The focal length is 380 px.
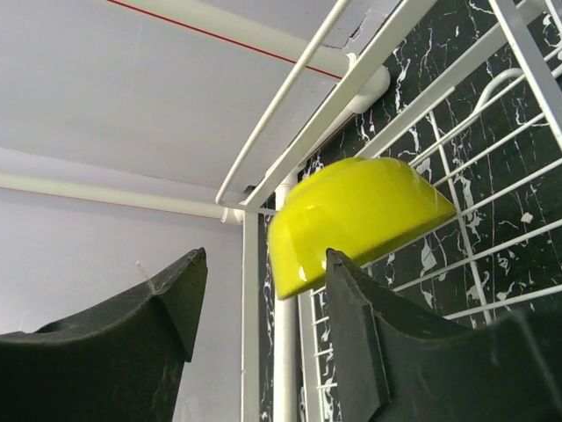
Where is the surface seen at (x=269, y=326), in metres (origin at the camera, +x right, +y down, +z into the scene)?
(-0.017, 0.161, 0.530)

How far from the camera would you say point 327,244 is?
183mm

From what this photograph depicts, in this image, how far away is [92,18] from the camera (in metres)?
0.42

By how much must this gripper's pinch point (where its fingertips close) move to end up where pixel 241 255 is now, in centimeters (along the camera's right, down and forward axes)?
(-6.7, 6.3, 55.8)

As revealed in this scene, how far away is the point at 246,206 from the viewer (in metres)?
0.36

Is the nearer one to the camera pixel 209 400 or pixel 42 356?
pixel 42 356

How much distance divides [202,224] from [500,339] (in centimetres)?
68.1

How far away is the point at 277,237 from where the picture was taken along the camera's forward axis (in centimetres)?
20.3

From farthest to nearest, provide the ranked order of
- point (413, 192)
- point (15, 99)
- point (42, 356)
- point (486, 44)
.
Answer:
point (15, 99)
point (486, 44)
point (413, 192)
point (42, 356)

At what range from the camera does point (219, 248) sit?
27.41 inches

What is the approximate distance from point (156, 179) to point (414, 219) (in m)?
0.60

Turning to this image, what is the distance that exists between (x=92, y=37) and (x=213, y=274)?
40.3 cm

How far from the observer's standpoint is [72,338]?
0.06m

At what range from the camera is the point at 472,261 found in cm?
24.5

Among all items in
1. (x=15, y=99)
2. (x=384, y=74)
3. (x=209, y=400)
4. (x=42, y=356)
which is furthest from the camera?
(x=209, y=400)

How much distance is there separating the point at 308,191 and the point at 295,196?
10 mm

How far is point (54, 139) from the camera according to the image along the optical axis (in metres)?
0.60

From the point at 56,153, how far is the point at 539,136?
675 mm

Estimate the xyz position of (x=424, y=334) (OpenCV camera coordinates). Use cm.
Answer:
(2.5, 2.1, 6.5)

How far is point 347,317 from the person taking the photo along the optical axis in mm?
99

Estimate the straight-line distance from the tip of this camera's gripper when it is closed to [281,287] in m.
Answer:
0.05

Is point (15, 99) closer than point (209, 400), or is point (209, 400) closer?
point (15, 99)

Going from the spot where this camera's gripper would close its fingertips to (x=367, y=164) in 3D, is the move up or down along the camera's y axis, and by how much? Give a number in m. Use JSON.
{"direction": "up", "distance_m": 0.043}

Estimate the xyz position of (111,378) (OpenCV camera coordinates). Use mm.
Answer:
(-29, 29, 65)

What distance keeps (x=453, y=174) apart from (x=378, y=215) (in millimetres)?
119

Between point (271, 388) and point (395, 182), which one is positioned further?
point (271, 388)

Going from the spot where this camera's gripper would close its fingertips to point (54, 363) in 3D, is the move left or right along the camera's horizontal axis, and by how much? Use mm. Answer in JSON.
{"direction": "left", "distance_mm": 22}
